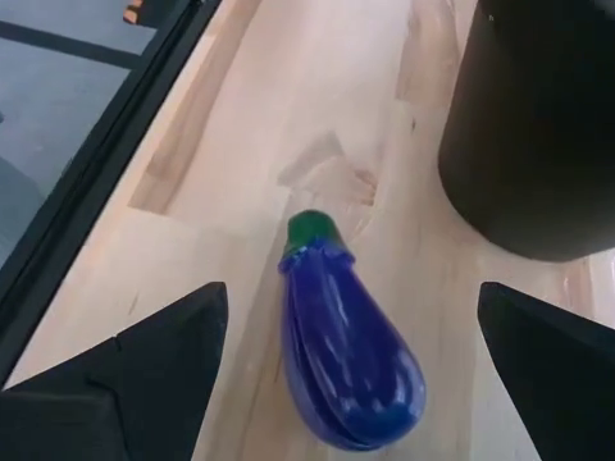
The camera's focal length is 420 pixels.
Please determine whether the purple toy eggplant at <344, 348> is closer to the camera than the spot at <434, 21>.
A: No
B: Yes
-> B
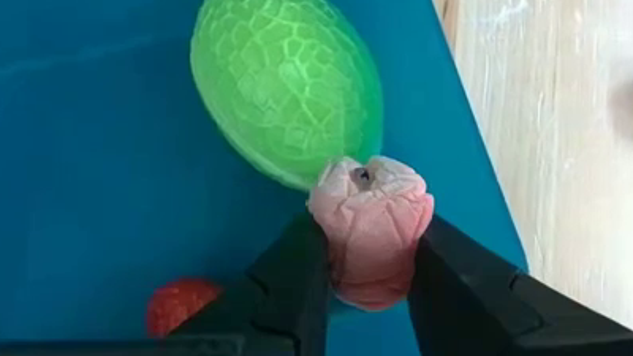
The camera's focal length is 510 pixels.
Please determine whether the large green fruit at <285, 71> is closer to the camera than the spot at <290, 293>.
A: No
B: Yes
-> A
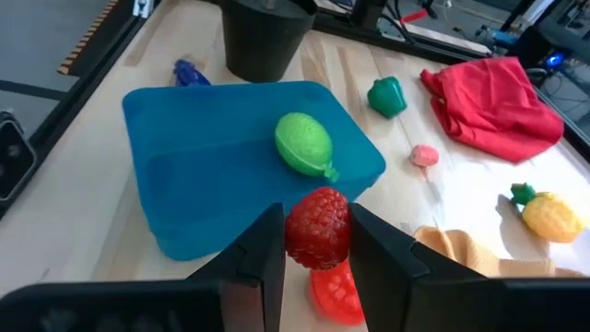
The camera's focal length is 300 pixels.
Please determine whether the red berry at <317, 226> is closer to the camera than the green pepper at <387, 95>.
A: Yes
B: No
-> A
